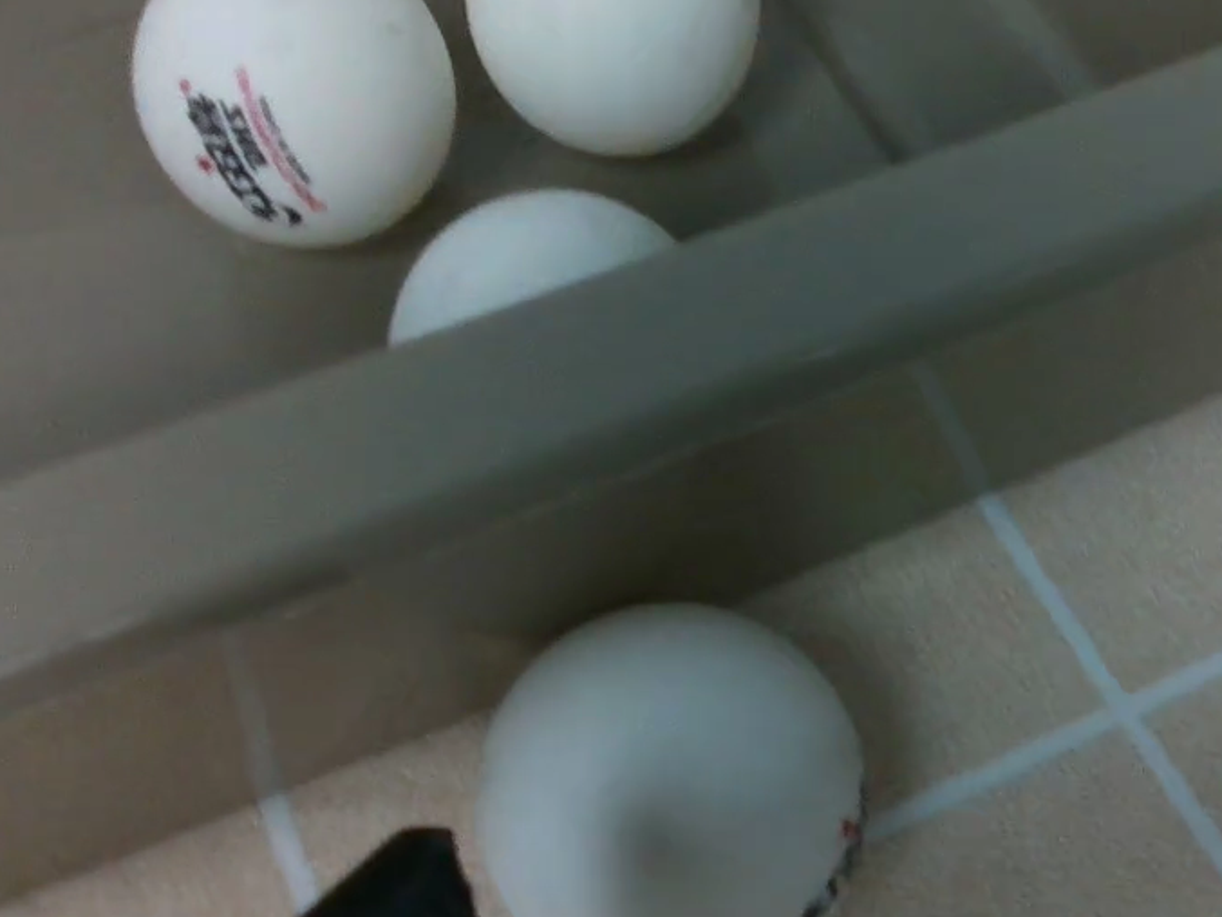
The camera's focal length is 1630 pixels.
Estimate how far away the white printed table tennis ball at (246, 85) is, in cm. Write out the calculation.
True span ≈ 3.9 cm
Edges: (132, 85), (454, 85)
Span in pixels = 454 - 132 = 322 px
Depth = focal length * true span / span in pixels = 1630 * 3.9 / 322 = 19.7 cm
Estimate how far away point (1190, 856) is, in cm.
19.1
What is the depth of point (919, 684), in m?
0.202
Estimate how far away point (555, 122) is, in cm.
22.7
